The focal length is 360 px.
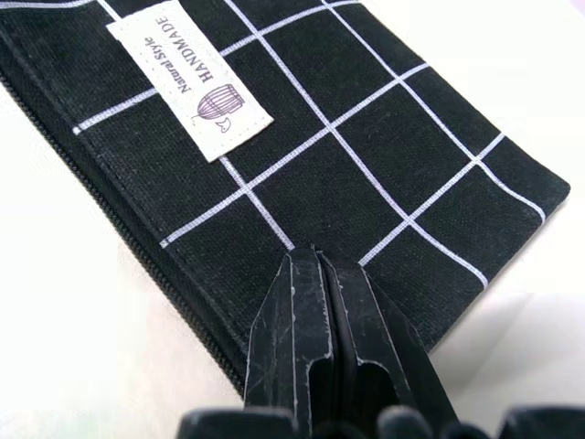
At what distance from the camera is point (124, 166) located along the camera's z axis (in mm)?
101

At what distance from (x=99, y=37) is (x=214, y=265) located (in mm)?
81

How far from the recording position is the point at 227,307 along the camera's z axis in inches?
3.65

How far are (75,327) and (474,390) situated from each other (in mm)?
124

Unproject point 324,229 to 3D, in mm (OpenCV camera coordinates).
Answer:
(11, 3, 109)

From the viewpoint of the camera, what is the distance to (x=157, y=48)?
114mm

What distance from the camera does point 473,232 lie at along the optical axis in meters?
0.117

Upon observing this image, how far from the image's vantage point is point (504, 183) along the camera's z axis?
0.128 metres

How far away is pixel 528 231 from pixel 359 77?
79 millimetres

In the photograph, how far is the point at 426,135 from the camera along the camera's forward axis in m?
0.129

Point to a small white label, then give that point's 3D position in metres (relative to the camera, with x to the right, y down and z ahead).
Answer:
(191,80), at (-0.030, -0.044, 0.113)

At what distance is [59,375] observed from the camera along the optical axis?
99mm

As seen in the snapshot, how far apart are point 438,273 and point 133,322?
94mm

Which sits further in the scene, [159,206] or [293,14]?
[293,14]

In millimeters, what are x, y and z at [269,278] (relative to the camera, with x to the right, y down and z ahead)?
(-5, 16, 99)

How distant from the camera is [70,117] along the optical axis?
0.102 m
